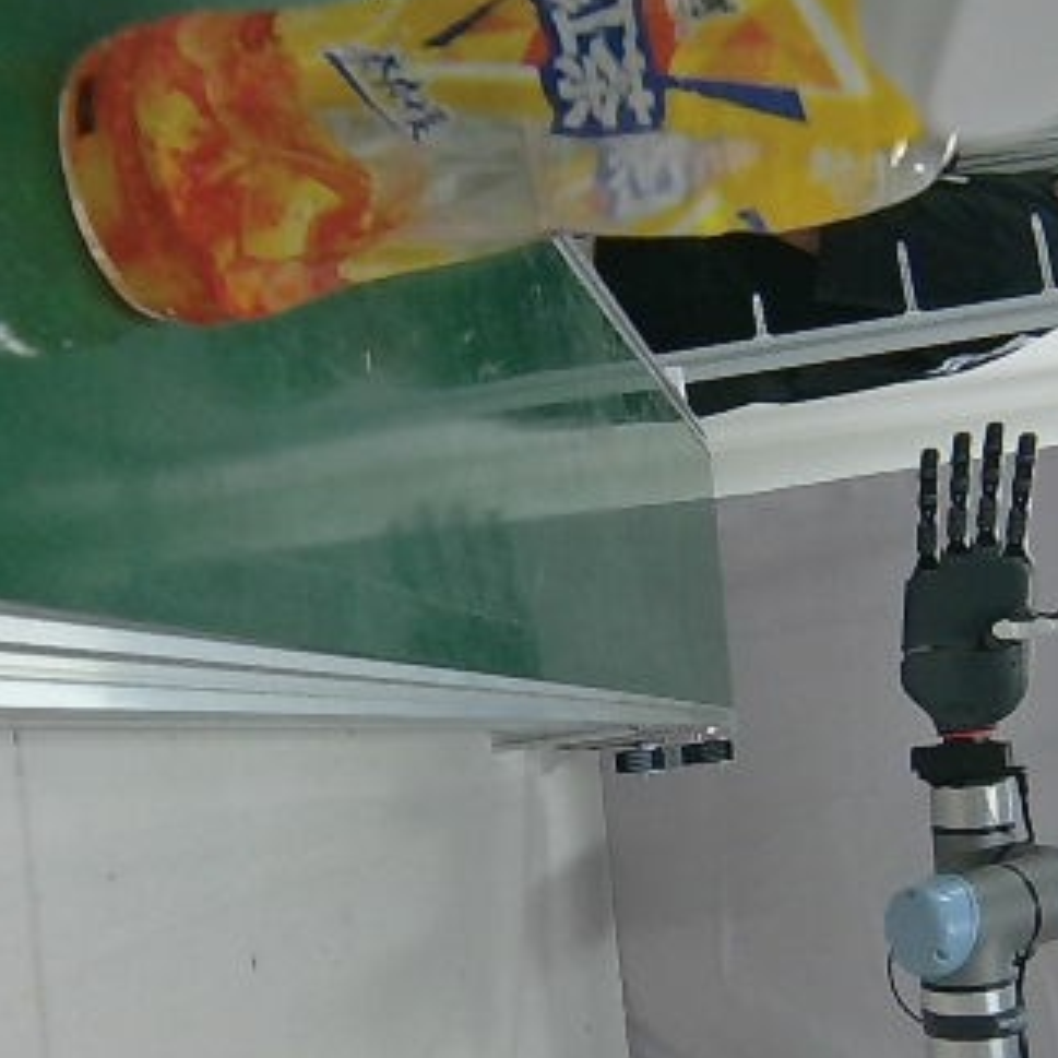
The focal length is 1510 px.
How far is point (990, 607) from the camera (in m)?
1.300
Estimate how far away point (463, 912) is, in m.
1.227
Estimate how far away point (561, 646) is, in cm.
77.4
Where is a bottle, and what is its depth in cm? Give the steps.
Pixel: (509, 106)
Edges: (66, 188), (870, 56)
Size in the image = sqrt((870 - 66)**2 + (188 - 56)**2) = 815 px
Actual size ~ 16.8 cm
Distance = focal length * actual size / size in the image = 1510 * 16.8 / 815 = 31.1 cm
